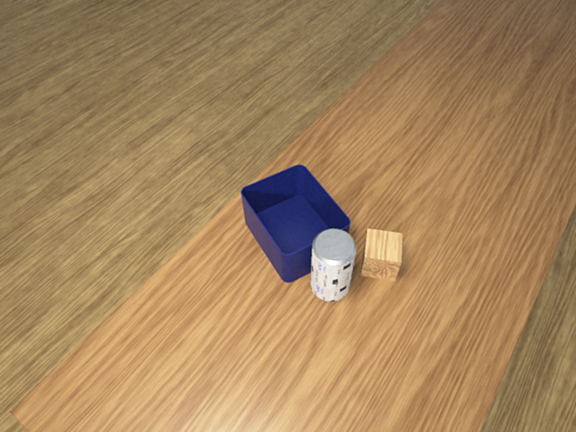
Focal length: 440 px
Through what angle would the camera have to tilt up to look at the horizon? 52 degrees
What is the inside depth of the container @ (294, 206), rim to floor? 8.4 centimetres
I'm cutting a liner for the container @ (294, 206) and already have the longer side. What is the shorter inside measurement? 12.8 centimetres
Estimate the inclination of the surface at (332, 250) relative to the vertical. 90 degrees
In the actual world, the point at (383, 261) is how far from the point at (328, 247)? 11.7 centimetres
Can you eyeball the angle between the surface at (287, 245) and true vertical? 90 degrees
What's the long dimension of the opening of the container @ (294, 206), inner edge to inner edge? 16.2 centimetres
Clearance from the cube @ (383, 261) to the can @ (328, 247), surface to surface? 2.4 centimetres
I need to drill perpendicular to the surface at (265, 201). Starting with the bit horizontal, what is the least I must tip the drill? 0 degrees
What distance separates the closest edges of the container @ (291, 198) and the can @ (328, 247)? 0.4 centimetres
